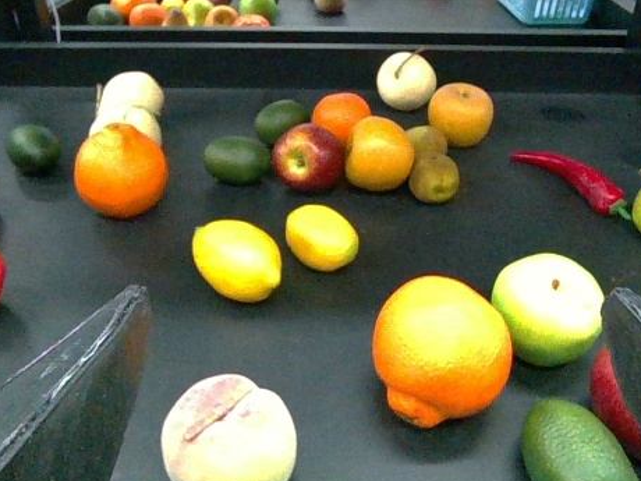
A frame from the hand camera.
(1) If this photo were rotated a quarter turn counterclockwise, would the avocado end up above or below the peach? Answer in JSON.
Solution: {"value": "above"}
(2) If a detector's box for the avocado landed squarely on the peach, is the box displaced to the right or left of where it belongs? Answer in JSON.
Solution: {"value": "left"}
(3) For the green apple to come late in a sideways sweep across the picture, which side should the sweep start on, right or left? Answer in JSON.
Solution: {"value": "left"}
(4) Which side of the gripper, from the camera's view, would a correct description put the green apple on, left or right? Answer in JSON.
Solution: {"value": "right"}
